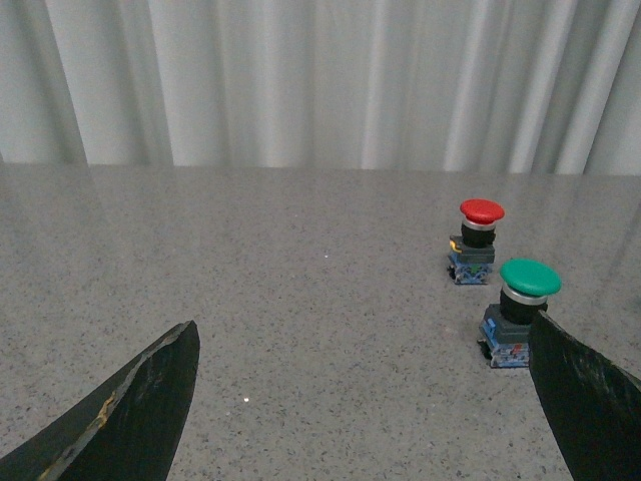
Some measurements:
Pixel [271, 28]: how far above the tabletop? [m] Measured up from the tabletop, pixel [271, 28] is at 0.213 m.
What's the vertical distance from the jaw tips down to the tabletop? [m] To bring its tips level with the tabletop, the hand must descend 0.155 m.
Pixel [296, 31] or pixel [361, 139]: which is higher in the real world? The one that's higher is pixel [296, 31].
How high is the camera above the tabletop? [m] The camera is 0.220 m above the tabletop.
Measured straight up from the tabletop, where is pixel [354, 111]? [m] Measured up from the tabletop, pixel [354, 111] is at 0.094 m.
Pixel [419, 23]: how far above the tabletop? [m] Measured up from the tabletop, pixel [419, 23] is at 0.222 m.
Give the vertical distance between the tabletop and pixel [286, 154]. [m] Pixel [286, 154] is 0.025 m above the tabletop.
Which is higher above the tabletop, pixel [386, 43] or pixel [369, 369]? Of pixel [386, 43] and pixel [369, 369], pixel [386, 43] is higher.
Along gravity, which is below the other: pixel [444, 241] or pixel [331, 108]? The one that's lower is pixel [444, 241].
